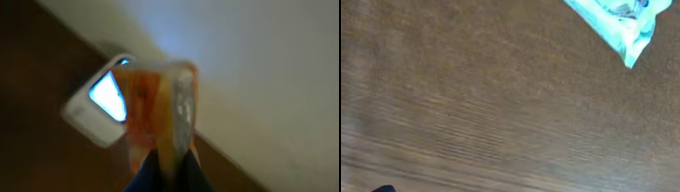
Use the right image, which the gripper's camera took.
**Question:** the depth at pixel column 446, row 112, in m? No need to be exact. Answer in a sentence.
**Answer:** The camera sees pixel column 446, row 112 at a depth of 0.24 m.

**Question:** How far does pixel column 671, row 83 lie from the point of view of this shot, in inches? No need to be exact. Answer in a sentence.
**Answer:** The estimated depth of pixel column 671, row 83 from the camera is 10 in.

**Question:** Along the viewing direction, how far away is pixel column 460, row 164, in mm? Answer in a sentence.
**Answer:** In this image, the depth of pixel column 460, row 164 is roughly 243 mm.

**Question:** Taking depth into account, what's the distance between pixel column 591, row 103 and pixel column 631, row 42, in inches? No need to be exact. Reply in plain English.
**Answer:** Straight-line distance, pixel column 591, row 103 to pixel column 631, row 42: 2 in.

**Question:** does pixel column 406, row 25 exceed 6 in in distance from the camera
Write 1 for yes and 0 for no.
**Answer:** 1

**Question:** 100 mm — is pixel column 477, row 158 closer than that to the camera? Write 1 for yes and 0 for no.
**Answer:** 0

